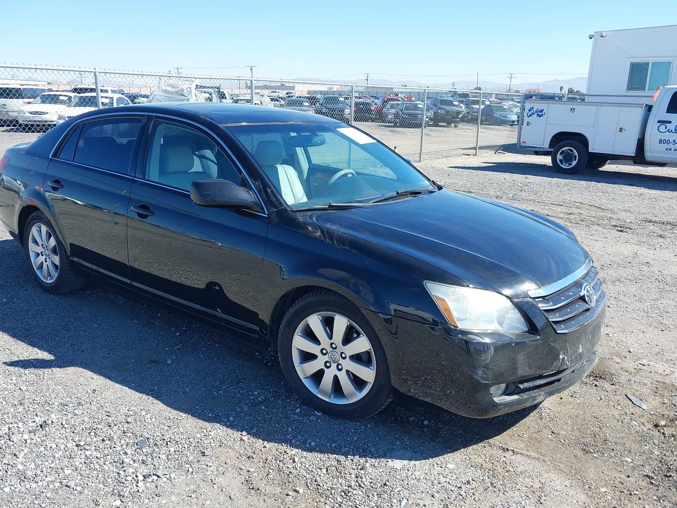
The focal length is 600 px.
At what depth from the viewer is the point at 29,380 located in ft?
12.4

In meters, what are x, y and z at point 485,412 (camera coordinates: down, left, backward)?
(0.82, -0.76, -3.10)

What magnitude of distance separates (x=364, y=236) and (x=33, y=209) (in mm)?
3409

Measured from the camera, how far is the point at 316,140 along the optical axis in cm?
452

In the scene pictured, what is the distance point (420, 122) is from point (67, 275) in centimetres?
1414

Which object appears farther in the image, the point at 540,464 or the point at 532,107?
the point at 532,107

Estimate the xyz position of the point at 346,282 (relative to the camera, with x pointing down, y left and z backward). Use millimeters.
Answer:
(156, -41, -3232)

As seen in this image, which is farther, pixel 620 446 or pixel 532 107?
pixel 532 107

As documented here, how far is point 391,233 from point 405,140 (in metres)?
16.5

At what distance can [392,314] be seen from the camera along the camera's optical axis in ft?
10.2

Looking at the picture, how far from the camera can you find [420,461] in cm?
313

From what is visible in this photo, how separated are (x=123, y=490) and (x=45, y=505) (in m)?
0.33

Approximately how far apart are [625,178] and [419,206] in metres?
12.2

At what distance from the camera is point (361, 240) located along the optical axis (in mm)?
3360

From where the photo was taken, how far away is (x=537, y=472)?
308 cm

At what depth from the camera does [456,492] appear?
9.50 feet

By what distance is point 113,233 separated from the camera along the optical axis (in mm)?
4477

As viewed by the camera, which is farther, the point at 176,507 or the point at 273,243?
the point at 273,243

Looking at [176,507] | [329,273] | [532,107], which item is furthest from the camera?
[532,107]

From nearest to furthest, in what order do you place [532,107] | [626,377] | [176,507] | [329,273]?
[176,507] < [329,273] < [626,377] < [532,107]

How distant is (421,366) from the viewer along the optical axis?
3.09 metres

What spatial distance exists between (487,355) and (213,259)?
72.3 inches

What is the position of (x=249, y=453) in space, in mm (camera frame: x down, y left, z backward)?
(1048, 469, -3142)
